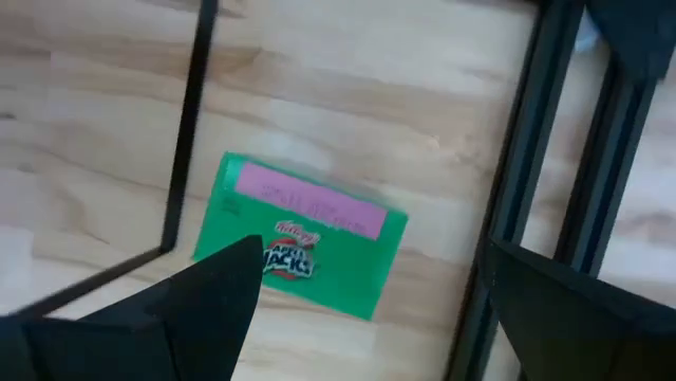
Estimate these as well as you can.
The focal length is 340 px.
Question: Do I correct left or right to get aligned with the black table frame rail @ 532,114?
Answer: Right

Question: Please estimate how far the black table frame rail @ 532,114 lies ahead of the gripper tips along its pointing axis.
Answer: 13cm

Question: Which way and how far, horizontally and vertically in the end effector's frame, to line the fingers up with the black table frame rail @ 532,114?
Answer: Right 11cm, then up 3cm

